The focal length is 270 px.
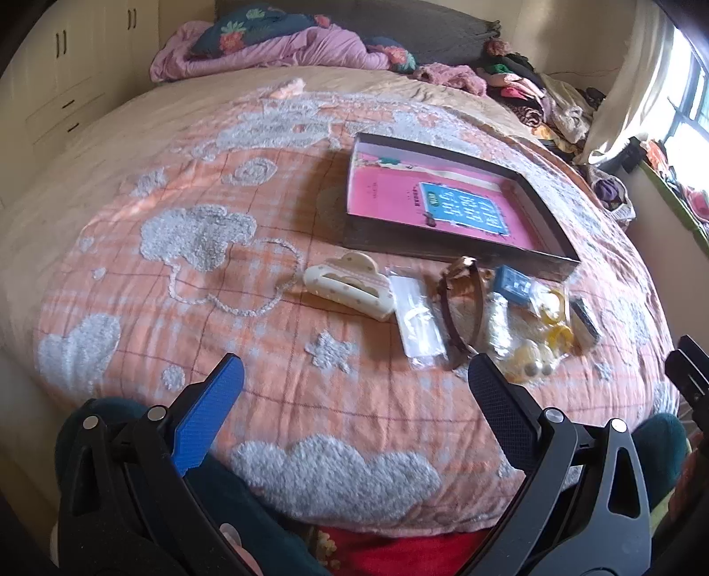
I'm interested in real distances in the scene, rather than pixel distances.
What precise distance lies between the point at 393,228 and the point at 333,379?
0.468 feet

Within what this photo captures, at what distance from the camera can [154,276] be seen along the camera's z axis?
0.724 feet

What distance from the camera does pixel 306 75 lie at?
90.2 cm

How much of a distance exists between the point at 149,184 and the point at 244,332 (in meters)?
0.305

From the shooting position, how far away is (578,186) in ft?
1.850

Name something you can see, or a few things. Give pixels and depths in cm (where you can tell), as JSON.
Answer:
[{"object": "brown headband", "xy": [461, 310], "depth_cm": 25.0}, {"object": "bedspread", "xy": [200, 284], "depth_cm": 22.7}, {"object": "clear packet", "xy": [419, 321]}, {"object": "shallow dark box", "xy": [448, 255], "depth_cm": 26.9}]

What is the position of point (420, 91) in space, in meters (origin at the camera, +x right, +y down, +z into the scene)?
(0.275, -0.796, 0.910)

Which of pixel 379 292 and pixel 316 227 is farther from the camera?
pixel 316 227

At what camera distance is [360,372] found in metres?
0.200

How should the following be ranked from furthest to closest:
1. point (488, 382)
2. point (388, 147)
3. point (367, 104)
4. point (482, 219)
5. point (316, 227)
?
point (367, 104) > point (388, 147) > point (482, 219) > point (316, 227) > point (488, 382)

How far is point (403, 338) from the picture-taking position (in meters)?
0.201

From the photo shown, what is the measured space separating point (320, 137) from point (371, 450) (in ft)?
1.499

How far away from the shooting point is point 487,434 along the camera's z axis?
180 millimetres

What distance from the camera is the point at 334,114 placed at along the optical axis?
0.525m

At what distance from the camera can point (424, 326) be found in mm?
211

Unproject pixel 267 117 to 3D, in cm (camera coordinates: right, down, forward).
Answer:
(-18.7, -35.7, 49.2)

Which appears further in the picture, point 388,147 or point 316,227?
point 388,147

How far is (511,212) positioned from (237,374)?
0.428 meters
